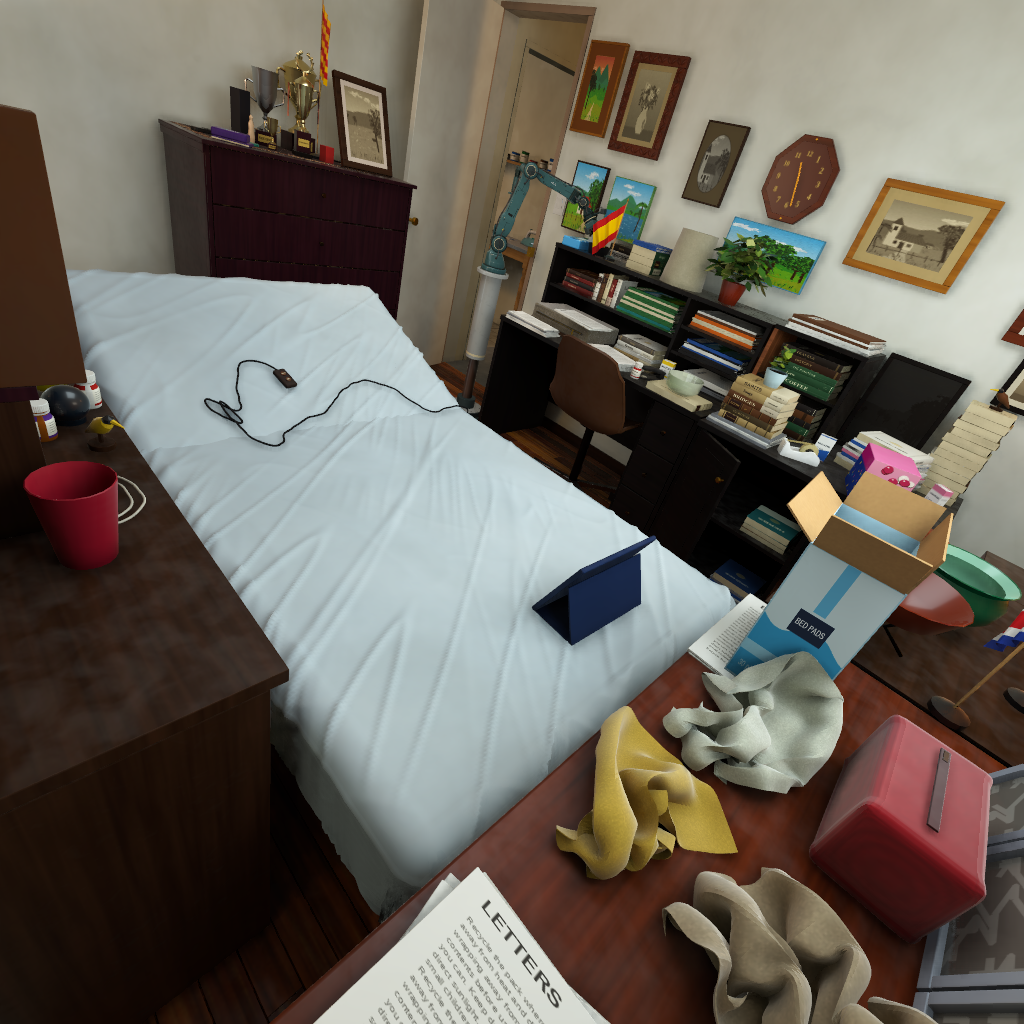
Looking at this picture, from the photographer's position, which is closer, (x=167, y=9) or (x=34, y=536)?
(x=34, y=536)

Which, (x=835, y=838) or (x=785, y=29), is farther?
(x=785, y=29)

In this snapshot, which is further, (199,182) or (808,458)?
(199,182)

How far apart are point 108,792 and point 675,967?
25.35 inches

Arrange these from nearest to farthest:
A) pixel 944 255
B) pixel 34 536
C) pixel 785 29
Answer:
1. pixel 34 536
2. pixel 944 255
3. pixel 785 29

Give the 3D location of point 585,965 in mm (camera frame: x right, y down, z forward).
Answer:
(72, 443, 520)

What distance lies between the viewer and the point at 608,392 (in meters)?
2.44

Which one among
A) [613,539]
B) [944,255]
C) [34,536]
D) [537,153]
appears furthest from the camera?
[537,153]

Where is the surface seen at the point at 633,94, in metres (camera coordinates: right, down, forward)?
(0.619, -2.128, 2.711)

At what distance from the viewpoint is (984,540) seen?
7.166 feet

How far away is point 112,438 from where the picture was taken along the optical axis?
1032 mm

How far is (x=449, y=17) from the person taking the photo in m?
2.80

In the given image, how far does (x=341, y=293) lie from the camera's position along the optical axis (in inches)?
82.38

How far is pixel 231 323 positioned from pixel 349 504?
858 mm

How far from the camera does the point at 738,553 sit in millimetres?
2768

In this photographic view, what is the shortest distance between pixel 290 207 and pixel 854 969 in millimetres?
3133

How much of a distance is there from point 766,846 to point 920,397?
222.1 centimetres

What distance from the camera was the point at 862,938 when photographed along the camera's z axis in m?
0.60

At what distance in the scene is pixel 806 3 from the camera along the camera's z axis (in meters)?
2.17

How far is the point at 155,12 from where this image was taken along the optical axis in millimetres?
2273

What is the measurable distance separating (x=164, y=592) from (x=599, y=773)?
0.65 metres

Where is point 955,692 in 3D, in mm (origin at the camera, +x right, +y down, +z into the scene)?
(847, 345, 1016)

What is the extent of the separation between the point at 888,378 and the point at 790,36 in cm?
149.1
